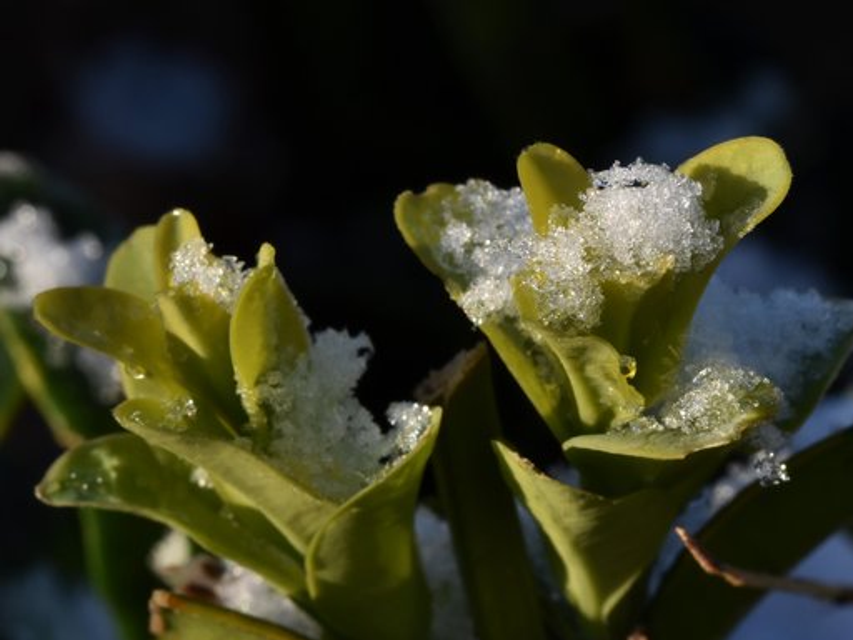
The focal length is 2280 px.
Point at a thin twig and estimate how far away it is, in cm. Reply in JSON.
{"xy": [838, 597], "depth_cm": 20.0}
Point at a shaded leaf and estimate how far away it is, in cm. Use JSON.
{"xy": [375, 559], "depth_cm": 17.0}
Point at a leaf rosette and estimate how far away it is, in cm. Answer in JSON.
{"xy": [250, 434], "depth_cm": 16.7}
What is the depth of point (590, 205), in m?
0.160
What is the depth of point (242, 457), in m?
0.161
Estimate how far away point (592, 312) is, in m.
0.159
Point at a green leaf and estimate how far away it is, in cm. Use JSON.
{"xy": [170, 504], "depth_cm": 17.1}
